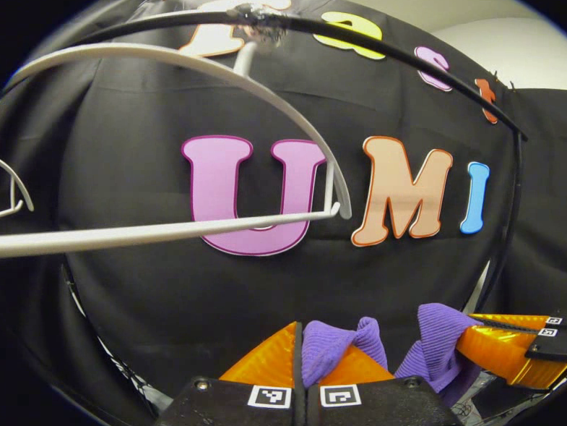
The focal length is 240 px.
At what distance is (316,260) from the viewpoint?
1.661 ft

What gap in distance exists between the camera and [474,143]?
53.1 centimetres

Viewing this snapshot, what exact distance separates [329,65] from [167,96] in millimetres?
377

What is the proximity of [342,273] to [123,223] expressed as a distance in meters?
0.52

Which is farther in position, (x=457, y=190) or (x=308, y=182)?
(x=457, y=190)

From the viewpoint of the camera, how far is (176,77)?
1.302 ft

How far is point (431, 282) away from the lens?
1.899ft

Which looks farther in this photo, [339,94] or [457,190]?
[457,190]

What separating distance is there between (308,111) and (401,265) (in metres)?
0.49

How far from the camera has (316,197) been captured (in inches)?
19.01

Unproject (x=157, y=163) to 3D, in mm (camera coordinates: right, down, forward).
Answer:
(-266, -117, 423)

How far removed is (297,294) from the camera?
514mm

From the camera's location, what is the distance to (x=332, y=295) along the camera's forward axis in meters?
0.53

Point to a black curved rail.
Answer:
(375, 47)

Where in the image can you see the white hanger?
(154, 233)

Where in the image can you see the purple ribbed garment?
[440,334]

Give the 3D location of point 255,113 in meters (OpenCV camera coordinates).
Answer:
(-0.062, -0.232, 0.436)

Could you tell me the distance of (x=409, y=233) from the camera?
52.8cm

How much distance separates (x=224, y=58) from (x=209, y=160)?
283 millimetres
